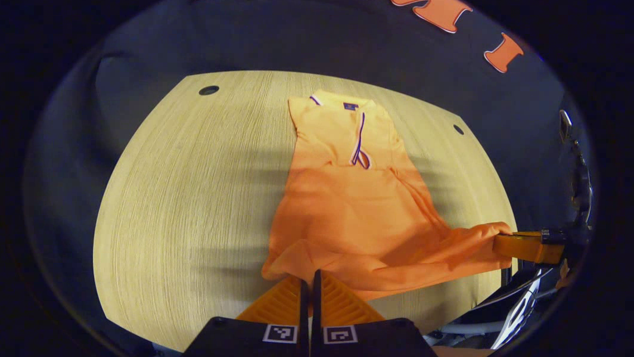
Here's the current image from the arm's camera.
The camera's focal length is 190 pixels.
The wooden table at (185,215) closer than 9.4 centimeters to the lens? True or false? false
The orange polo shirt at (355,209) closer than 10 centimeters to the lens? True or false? false
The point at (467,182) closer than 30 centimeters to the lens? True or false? false
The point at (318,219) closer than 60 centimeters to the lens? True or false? true
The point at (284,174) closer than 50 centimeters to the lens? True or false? true
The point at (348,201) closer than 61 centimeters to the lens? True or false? true
